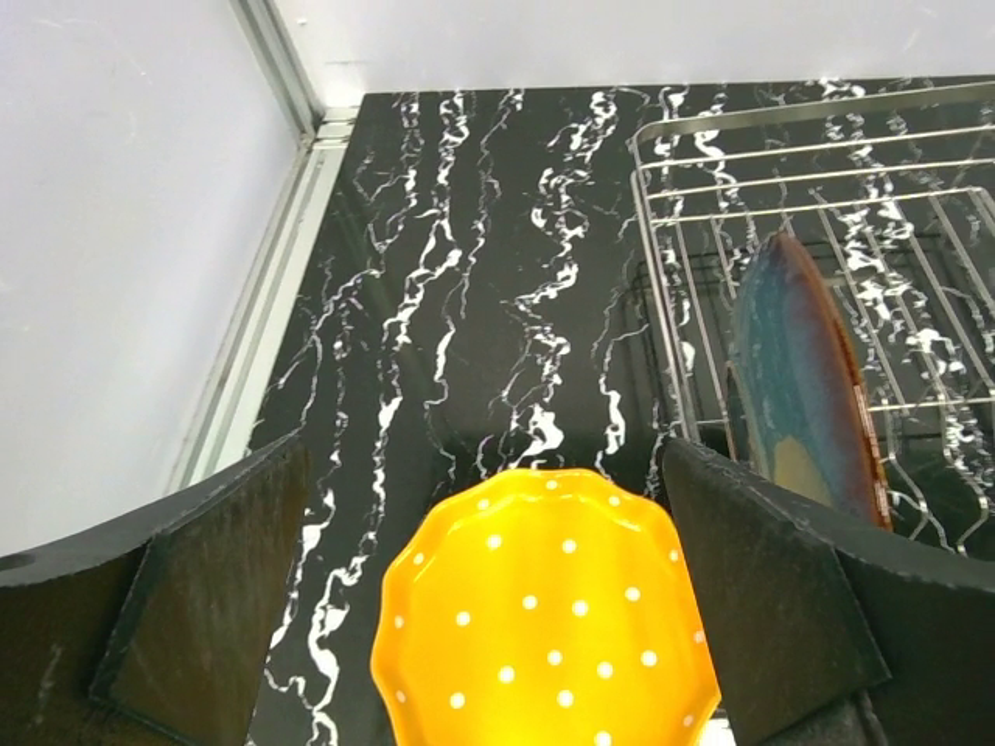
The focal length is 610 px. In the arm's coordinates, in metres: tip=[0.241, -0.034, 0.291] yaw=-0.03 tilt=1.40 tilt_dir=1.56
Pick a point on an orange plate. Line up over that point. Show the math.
Orange plate: pixel (540, 622)
Spot straight below the gripper: (540, 619)
Gap right in the picture ~ 0.000 m
Gap up in the picture ~ -0.001 m
Picture right, in the arm's axes = (cos(yaw), sin(yaw)) = (cos(-0.03), sin(-0.03)) = (1.000, -0.030)
Picture up, in the arm's axes = (-sin(yaw), cos(yaw)) = (0.030, 1.000)
Move = gap right * picture right + gap up * picture up = 0.000 * (1.000, -0.030) + (-0.001) * (0.030, 1.000) = (0.000, -0.001) m
Goal = tip + move = (0.241, -0.034) + (0.000, -0.001) = (0.241, -0.035) m
Distance to move = sqrt(0.000**2 + (-0.001)**2) = 0.001 m
Already lined up (within 0.02 m)? 0.001 < 0.02, so yes
